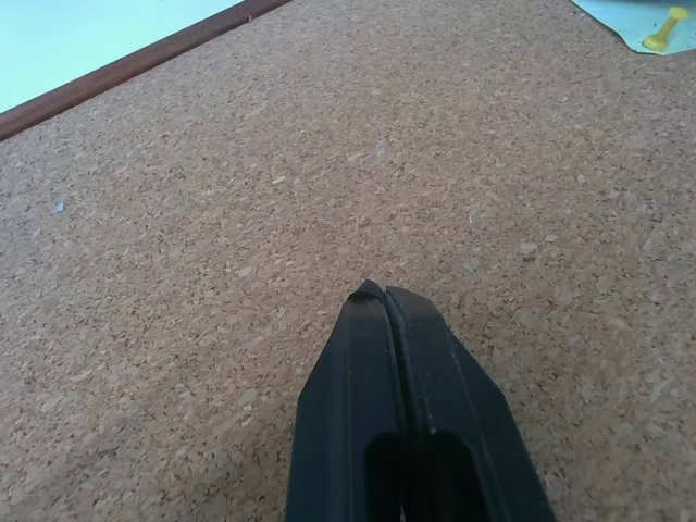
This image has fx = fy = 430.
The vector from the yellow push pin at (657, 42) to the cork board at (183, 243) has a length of 0.174 m.
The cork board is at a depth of 0.126 m.
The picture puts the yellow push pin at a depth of 0.148 m.
